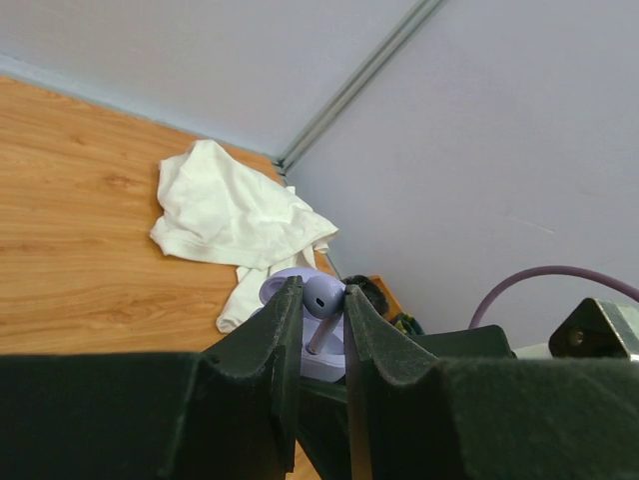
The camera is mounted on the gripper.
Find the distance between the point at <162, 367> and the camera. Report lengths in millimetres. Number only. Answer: 34
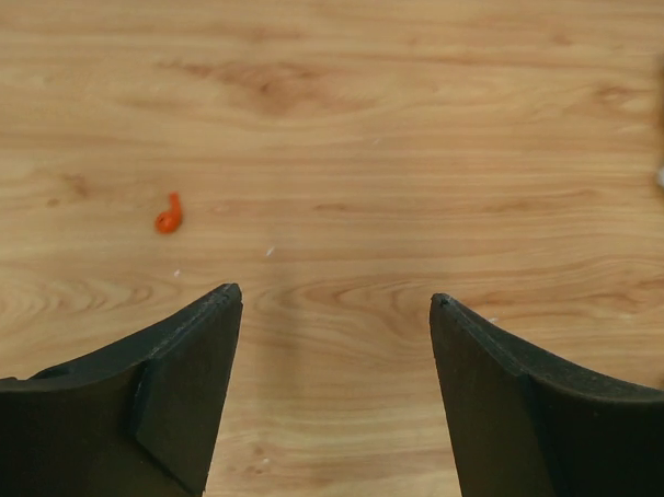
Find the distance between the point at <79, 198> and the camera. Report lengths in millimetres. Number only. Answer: 302
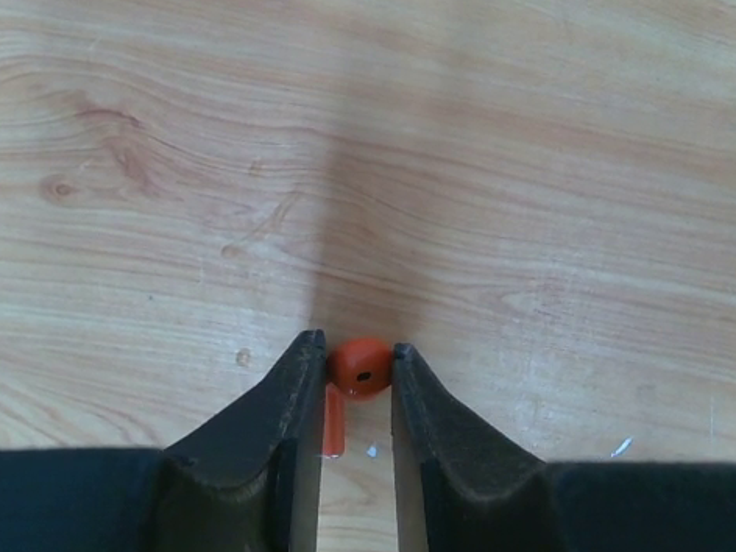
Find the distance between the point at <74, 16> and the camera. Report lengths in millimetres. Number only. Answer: 136
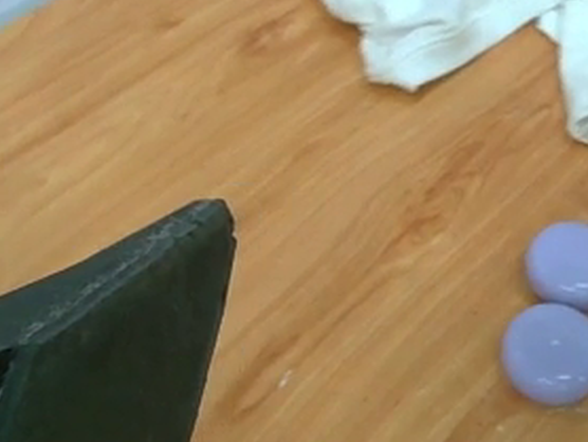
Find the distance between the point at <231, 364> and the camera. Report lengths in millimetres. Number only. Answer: 427
